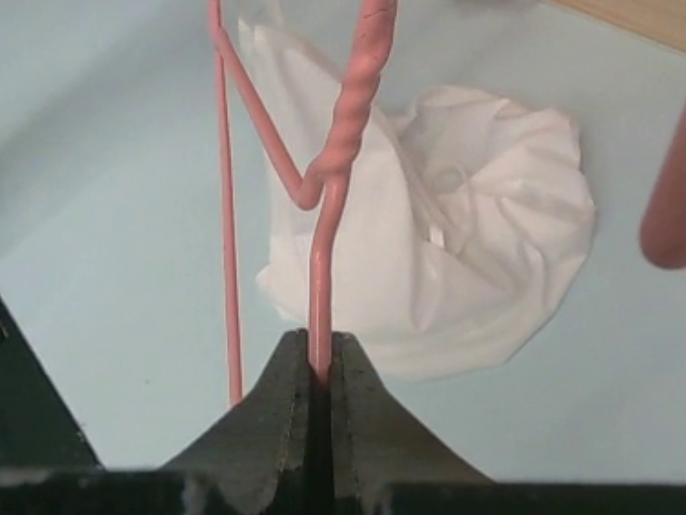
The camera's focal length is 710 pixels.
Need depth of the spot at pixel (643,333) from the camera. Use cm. 42.8 centimeters
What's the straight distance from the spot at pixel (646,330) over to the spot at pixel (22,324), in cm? 43.7 centimeters
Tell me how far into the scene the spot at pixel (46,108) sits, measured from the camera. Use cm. 60.7 centimeters
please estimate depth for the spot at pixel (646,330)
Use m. 0.428 meters
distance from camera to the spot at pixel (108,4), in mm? 636 millimeters
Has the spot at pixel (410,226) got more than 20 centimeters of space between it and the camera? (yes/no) yes
